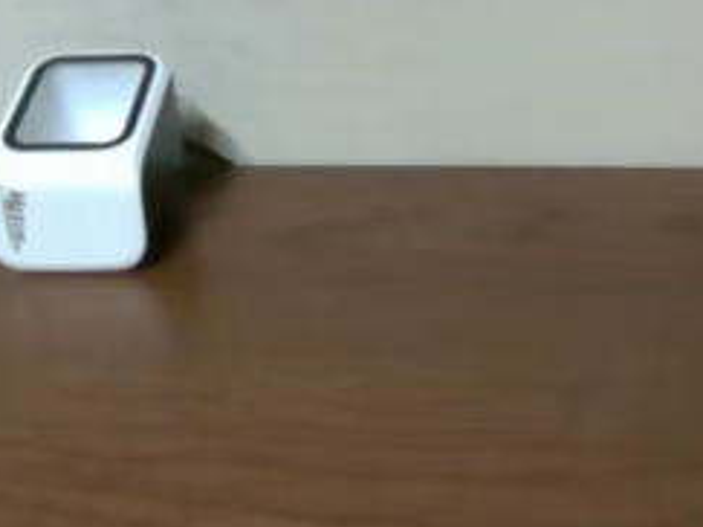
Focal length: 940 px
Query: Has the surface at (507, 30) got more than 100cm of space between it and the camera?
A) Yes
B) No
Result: B) No
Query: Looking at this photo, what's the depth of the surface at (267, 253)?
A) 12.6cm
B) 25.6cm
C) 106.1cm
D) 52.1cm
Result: D) 52.1cm
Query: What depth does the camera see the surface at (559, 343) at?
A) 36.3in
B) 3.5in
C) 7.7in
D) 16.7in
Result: D) 16.7in
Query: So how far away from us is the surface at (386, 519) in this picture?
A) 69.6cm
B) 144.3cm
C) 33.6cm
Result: C) 33.6cm
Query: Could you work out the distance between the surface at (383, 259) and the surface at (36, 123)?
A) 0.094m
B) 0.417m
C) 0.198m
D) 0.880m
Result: C) 0.198m
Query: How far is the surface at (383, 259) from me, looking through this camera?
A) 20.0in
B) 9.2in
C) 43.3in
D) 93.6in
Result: A) 20.0in
